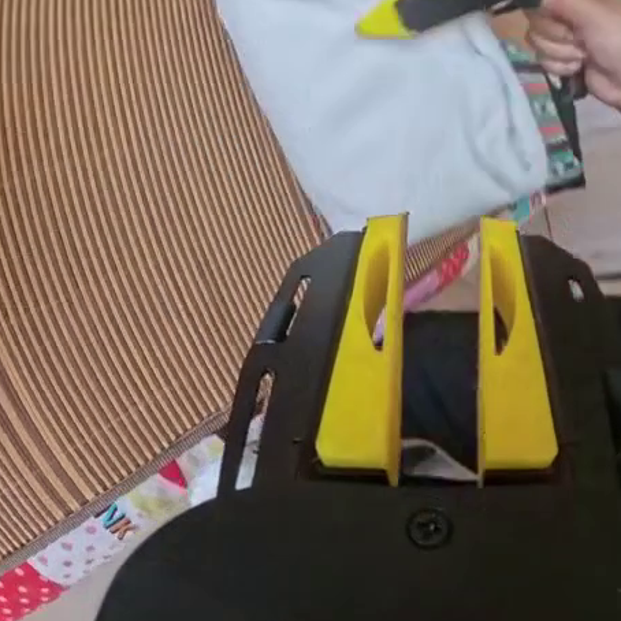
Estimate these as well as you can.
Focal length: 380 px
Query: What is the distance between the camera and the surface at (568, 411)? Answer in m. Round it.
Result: 0.06
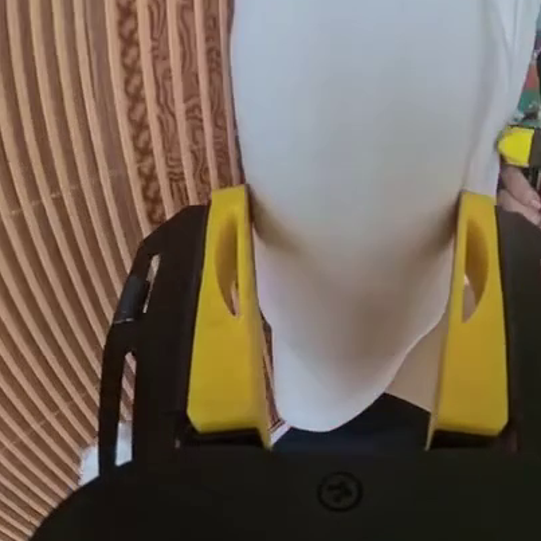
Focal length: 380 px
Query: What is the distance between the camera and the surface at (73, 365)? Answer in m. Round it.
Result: 0.19
